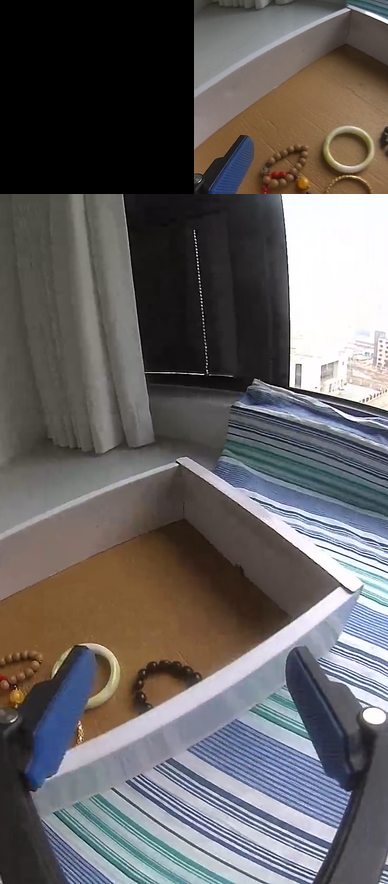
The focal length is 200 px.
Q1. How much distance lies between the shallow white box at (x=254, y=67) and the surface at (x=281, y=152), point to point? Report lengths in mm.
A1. 141 millimetres

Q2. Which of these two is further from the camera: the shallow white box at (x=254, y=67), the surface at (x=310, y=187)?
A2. the shallow white box at (x=254, y=67)

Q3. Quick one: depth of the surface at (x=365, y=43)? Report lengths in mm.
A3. 425 millimetres

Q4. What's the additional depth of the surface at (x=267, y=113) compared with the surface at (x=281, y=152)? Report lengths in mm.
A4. 61 millimetres

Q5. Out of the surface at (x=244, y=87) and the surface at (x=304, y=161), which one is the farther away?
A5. the surface at (x=244, y=87)

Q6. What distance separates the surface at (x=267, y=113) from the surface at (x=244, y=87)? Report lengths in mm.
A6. 63 millimetres

